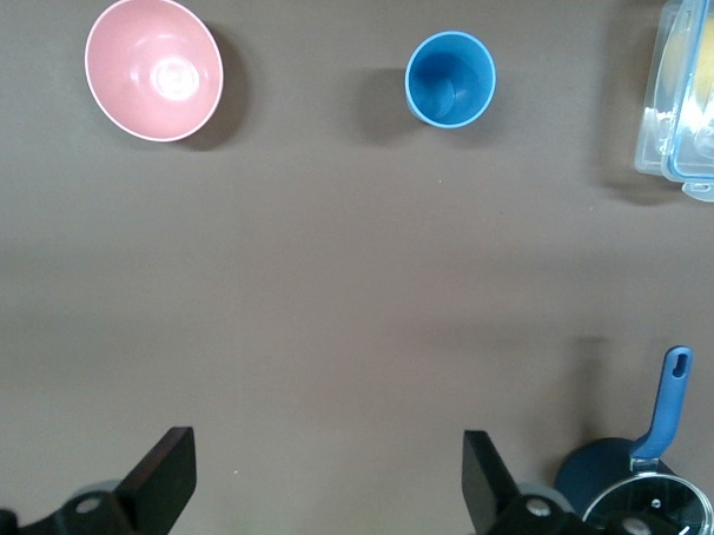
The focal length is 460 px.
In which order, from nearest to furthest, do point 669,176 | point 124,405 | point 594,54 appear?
point 669,176 → point 594,54 → point 124,405

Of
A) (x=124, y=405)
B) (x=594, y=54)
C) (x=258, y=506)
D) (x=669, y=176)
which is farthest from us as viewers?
(x=258, y=506)

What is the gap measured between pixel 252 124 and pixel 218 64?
0.076 m

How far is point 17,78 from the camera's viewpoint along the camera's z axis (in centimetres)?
50.4

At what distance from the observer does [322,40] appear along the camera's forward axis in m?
0.500

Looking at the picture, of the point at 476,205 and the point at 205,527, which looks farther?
the point at 205,527

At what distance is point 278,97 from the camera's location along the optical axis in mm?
514

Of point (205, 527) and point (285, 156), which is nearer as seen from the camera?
point (285, 156)

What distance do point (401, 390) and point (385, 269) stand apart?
0.549 feet

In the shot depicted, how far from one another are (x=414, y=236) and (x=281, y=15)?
28.5cm

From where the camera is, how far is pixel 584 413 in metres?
0.616

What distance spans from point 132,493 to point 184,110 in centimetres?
46.2

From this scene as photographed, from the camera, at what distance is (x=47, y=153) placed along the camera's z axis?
52.3cm

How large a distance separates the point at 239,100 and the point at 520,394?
1.672ft

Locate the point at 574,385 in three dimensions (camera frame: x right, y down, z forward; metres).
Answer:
(0.293, 0.160, 0.605)

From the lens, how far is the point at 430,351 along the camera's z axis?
1.932 ft

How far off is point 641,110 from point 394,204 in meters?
0.307

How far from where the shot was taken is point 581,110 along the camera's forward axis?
1.713 feet

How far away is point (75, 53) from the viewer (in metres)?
0.500

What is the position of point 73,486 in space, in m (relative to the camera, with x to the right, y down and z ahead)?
(-0.391, 0.302, 0.625)

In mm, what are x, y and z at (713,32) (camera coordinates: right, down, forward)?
(346, -229, 439)

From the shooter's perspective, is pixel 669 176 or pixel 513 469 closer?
pixel 669 176

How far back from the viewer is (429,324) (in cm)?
58.0
